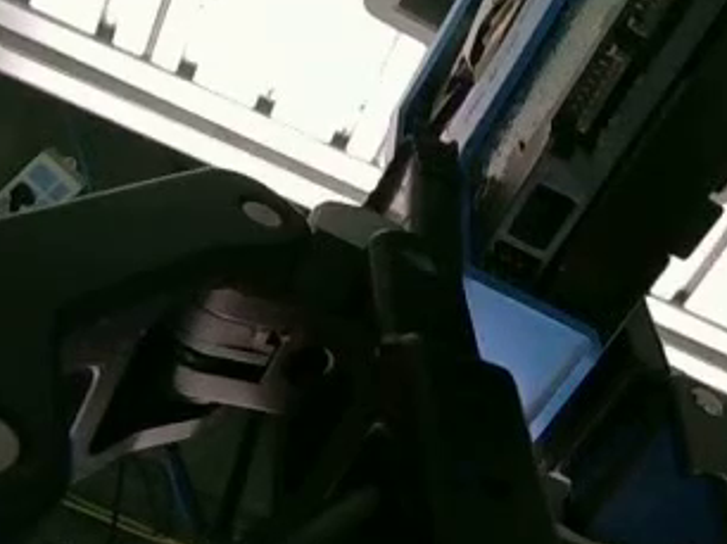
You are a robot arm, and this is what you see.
What's the camera depth reading for the point at (291, 212)?
Answer:
4.5 inches
How far does the point at (188, 100) sit from the point at (516, 412)?
Answer:
15.8 inches
Report the depth value at the point at (8, 257).
Answer:
3.4 inches
Please determine whether the point at (110, 535) is closer to the camera than the point at (516, 412). Write 1 for yes and 0 for no.
Answer:
0
how much deeper in the frame is the point at (704, 122) than the point at (355, 490)
Answer:
0.9 inches
At what distance from the camera does the point at (188, 100) appear?
Answer:
18.4 inches
